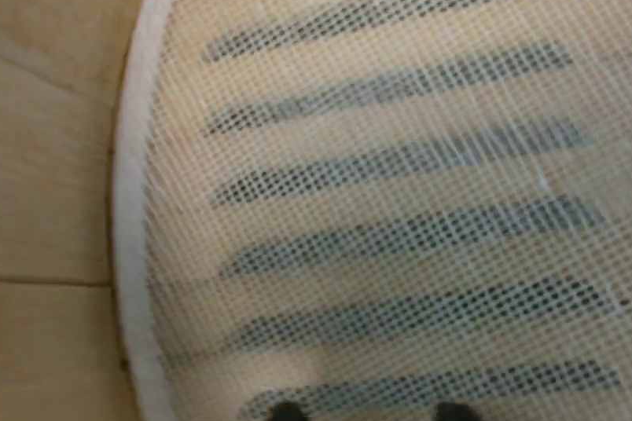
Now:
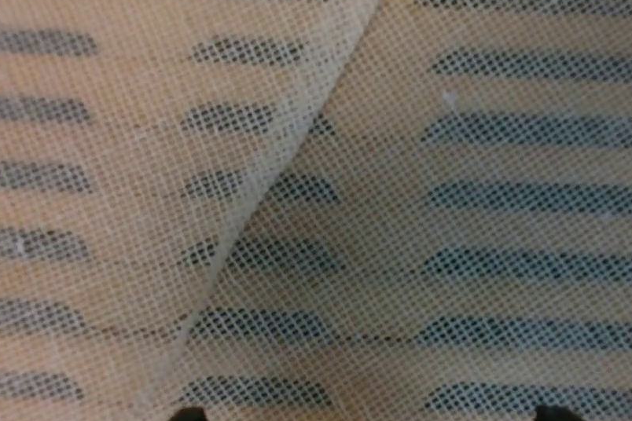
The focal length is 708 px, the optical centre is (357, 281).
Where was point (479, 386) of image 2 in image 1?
out of view
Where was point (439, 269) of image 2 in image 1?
out of view
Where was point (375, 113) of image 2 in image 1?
out of view
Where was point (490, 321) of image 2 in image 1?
out of view
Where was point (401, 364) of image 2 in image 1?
out of view
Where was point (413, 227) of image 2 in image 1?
out of view
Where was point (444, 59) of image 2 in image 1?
out of view
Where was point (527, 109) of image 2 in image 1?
out of view
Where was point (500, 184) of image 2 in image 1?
out of view
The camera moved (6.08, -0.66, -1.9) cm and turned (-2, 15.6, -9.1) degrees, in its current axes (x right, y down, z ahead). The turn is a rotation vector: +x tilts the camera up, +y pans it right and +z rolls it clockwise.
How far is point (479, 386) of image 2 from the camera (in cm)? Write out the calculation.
Match in image 1: out of view, so can't triangulate
Depth ≈ 14.9 cm
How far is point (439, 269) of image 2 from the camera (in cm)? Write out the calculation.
Match in image 1: out of view, so can't triangulate
Depth ≈ 14.9 cm
